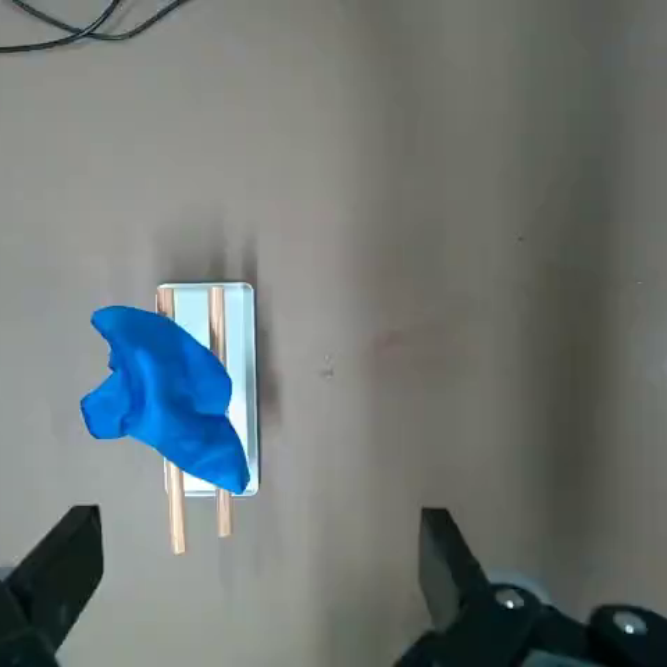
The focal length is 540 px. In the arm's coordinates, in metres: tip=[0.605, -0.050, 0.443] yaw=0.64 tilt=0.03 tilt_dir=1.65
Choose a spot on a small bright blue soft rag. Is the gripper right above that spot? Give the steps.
Small bright blue soft rag: at (166, 395)
Going straight down, the gripper lands at: (286, 345)
Offset right in the image: about -0.093 m
Offset up in the image: about -0.021 m
Image right, in the arm's axes = (cos(yaw), sin(yaw)) = (cos(0.64), sin(0.64)) = (0.802, 0.597)
Image up, in the arm's axes = (-sin(yaw), cos(yaw)) = (-0.597, 0.802)
Move = offset right * image right + offset up * image up = -0.093 * (0.802, 0.597) + (-0.021) * (-0.597, 0.802) = (-0.062, -0.072) m
Target = tip + move = (0.605, -0.050) + (-0.062, -0.072) = (0.543, -0.122) m
Length of the move = sqrt((-0.062)^2 + (-0.072)^2) = 0.095 m
Lined up (within 0.02 m)? 0.095 >= 0.02, so no
